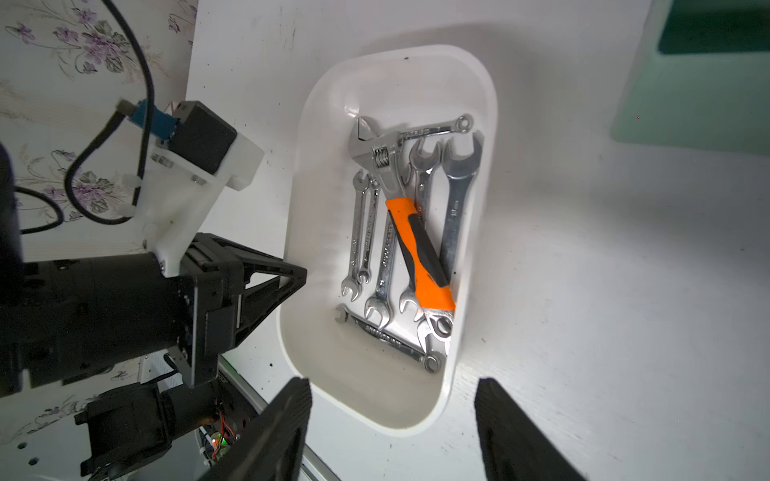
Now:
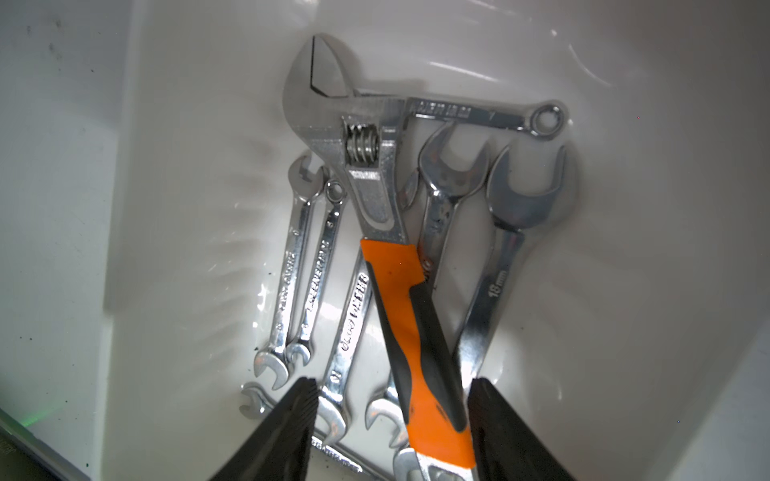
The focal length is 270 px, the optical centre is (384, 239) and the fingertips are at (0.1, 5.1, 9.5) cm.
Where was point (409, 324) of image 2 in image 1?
[409, 233]
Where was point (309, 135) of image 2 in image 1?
[358, 158]
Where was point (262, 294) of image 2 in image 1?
[344, 247]
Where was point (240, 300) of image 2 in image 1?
[333, 251]
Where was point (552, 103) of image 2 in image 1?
[464, 115]
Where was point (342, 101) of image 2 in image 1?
[371, 140]
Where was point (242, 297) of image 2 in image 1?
[334, 249]
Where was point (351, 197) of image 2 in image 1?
[380, 183]
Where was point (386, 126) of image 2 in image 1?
[390, 145]
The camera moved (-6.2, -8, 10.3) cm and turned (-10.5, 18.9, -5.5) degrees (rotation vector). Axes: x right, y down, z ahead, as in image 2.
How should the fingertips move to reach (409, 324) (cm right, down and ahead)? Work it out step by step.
Same point in image 1: (409, 233)
Lens distortion: small
Corrected for the turn = (409, 233) rotated by (10.5, -18.9, 5.5) degrees = (321, 180)
Shift in y = 180 − 324 = -144 px
Pixels from centre = 180 − 239 = -59 px
Depth = (focal length × move down − pixels from centre × move ahead) / shift = (270 × (-8) − (-59) × 10.3) / (-144) = (-2160 − (-607.7)) / (-144) = -1552.3 / (-144) = 10.8 cm
Right of the camera ≈ 1.0 cm
Down from the camera ≈ 3.2 cm
Offset = (right, down, depth) − fingertips = (1.0, 3.2, 10.8) − (0.1, 5.1, 9.5) = (0.9, -1.9, 1.3) cm
Is that point where the fingertips would close? no
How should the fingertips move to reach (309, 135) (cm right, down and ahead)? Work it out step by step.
Same point in image 1: (358, 158)
Lens distortion: small, but non-square pixels can throw off triangulation
Depth ≈ 11.3 cm
Right of the camera ≈ -3.1 cm
Down from the camera ≈ -4.1 cm
Offset = (right, down, depth) − fingertips = (-3.1, -4.1, 11.3) − (0.1, 5.1, 9.5) = (-3.2, -9.2, 1.8) cm
Is that point where the fingertips would close? no
